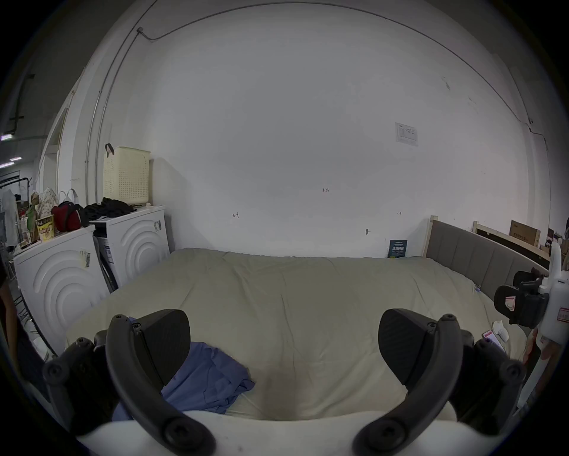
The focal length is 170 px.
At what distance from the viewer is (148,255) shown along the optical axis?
937 mm

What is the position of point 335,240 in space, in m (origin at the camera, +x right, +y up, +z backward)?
(0.375, -0.086, -1.200)

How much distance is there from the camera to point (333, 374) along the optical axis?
0.33m

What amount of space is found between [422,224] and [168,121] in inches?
93.65

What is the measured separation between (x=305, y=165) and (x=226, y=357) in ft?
3.70

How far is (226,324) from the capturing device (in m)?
0.52

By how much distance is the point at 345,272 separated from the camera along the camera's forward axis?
36.57 inches

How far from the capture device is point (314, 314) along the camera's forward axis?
0.59m

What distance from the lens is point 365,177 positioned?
3.560 feet

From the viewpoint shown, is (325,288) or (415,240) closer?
(325,288)

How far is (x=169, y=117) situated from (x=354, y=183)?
1662 mm

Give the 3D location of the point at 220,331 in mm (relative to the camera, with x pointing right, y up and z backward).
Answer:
(-217, -349, -476)

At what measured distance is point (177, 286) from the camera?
0.69 metres

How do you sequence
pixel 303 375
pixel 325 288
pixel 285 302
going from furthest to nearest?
pixel 325 288 → pixel 285 302 → pixel 303 375

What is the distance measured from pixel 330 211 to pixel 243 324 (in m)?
0.91

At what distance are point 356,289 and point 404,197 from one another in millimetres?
867

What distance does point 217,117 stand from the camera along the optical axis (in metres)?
1.05

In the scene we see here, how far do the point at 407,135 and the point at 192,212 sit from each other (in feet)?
6.07

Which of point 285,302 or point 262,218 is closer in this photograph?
point 285,302

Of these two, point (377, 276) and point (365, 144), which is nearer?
point (377, 276)

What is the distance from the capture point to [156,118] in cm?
105.5

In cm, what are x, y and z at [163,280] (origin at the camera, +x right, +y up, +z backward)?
(-64.0, -27.2, -71.8)

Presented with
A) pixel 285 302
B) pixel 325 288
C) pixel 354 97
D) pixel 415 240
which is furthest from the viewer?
pixel 415 240
